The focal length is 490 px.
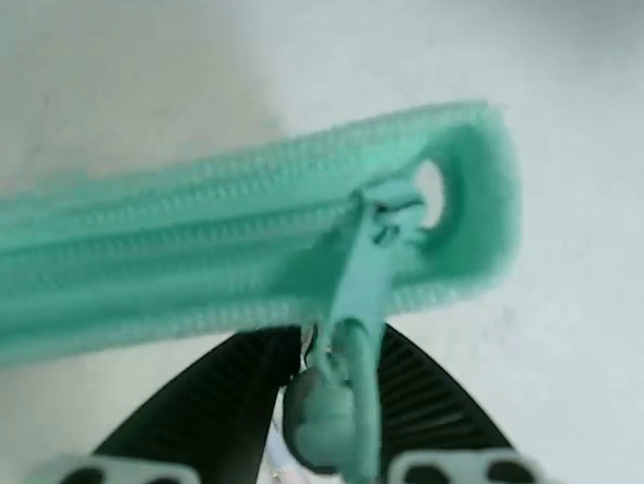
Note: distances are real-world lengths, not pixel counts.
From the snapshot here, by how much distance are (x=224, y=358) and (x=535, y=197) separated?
250 millimetres

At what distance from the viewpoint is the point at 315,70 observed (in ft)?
0.932

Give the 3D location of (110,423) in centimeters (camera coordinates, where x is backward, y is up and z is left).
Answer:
(-26.2, -9.6, 11.2)

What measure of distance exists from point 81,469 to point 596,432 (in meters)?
0.318

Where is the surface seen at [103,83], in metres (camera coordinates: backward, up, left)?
(-0.267, 0.085, 0.117)

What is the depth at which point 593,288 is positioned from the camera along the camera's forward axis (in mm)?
305

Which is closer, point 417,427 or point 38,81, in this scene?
point 417,427

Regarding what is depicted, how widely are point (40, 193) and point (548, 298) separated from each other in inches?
11.55

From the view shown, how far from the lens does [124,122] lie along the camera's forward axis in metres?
0.267

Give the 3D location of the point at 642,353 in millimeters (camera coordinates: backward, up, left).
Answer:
(-308, -70, -202)

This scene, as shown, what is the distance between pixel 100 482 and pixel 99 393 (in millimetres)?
212

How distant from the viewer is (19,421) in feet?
0.833

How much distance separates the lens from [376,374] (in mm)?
106

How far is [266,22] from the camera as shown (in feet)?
0.922

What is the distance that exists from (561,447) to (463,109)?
0.213 metres

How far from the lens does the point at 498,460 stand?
0.079 m

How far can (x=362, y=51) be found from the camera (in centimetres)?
28.9

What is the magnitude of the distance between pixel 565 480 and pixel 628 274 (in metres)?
0.132

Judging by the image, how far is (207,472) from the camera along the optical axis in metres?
0.079

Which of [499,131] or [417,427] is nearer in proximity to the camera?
[417,427]

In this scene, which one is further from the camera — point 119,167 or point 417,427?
point 119,167
